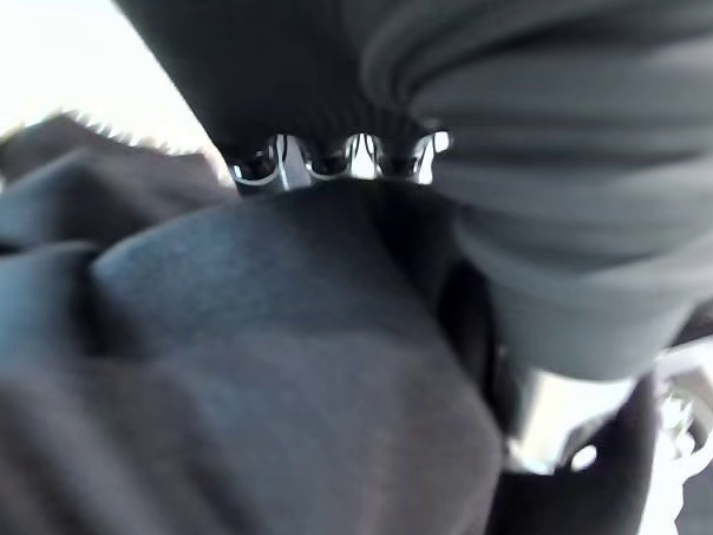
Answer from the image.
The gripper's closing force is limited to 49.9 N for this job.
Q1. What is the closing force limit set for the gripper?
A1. 49.9 N

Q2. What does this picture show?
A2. It is a blurry close-up of dark folded fabric beside a grey ribbed shape, with some shiny parts on a black surface behind.

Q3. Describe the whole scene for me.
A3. Dark, softly folded fabric fills much of the lower left of the view, and a grey ribbed or gathered shape hangs down on the right. Behind them is a black surface with a few shiny, curved parts along its edge. The picture is blurry, with very bright areas at the upper left and lower right.

Q4. the point @ (x=242, y=374) vs the spot at pixel (x=243, y=186), which is further away
A4. the spot at pixel (x=243, y=186)

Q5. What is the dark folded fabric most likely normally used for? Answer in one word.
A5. Clothing

Q6. The spot at pixel (x=423, y=524) from the point @ (x=242, y=374), distance? Report lengths in cm.
A6. Estimated: 5.1cm.

Q7. What's the distance to the spot at pixel (x=368, y=59) from the camera position? Report lengths in cm.
A7. I'd estimate 6.2cm.

